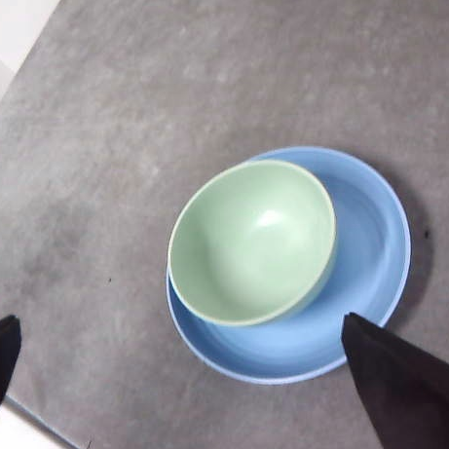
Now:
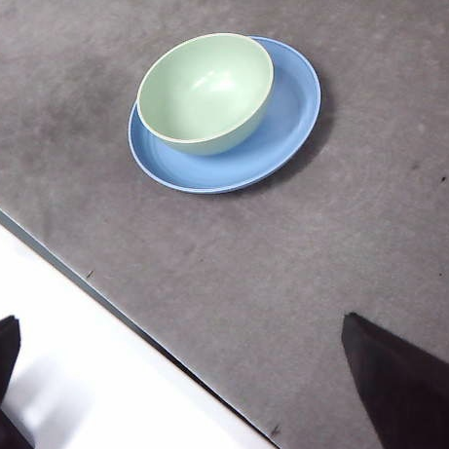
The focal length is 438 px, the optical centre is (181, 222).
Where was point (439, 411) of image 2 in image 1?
on the gripper
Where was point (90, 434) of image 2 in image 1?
out of view
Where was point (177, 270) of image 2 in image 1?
[173, 419]
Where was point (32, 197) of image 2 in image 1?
[23, 366]
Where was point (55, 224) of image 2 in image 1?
[47, 392]
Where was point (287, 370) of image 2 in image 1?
out of view
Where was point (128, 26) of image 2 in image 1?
[80, 162]
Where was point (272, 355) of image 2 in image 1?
out of view
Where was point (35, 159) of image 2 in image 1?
[20, 323]
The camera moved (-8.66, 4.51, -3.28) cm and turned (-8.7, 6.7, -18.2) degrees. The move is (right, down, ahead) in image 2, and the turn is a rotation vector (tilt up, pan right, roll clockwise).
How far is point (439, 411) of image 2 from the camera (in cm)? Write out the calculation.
Same point in image 1: it moves with the camera, so can't triangulate
Depth by eye ~ 8.3 cm
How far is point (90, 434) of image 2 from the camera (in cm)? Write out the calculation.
Same point in image 1: out of view, so can't triangulate
Depth by eye ~ 36.3 cm
